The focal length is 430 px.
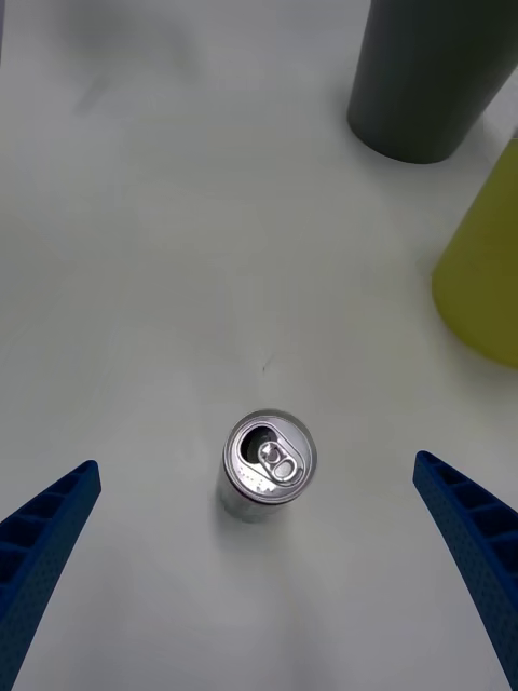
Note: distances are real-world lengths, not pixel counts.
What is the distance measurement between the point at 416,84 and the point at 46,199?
1.326ft

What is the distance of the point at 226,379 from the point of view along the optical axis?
1.166 feet

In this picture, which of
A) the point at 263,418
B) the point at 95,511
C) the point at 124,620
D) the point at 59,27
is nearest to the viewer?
the point at 263,418

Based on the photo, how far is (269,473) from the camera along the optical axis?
22.7cm

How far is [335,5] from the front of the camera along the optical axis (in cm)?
69.2

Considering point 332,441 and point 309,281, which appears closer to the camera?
point 332,441

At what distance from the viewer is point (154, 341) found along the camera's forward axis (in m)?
0.363

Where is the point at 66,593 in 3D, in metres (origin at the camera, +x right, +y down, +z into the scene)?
(-0.121, 0.158, 0.270)

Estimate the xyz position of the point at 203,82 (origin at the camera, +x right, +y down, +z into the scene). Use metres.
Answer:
(-0.067, -0.348, 0.548)

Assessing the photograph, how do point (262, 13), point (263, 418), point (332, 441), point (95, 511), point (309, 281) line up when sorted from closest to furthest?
point (263, 418), point (95, 511), point (332, 441), point (309, 281), point (262, 13)

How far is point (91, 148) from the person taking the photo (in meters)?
0.463

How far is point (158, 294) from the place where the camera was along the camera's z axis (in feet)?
1.266

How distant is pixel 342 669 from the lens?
0.886 feet

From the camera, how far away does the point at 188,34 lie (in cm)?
59.8

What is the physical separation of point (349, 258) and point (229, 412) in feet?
0.692

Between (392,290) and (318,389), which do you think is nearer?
(318,389)

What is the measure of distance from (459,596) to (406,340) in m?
0.211

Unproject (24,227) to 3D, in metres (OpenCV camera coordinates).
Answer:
(-0.220, -0.116, 0.401)

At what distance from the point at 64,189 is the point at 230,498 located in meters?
0.354

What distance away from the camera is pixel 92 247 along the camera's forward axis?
40.0cm

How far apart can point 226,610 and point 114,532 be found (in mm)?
91

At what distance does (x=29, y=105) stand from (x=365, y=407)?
0.499 meters

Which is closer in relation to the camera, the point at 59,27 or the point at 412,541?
the point at 412,541
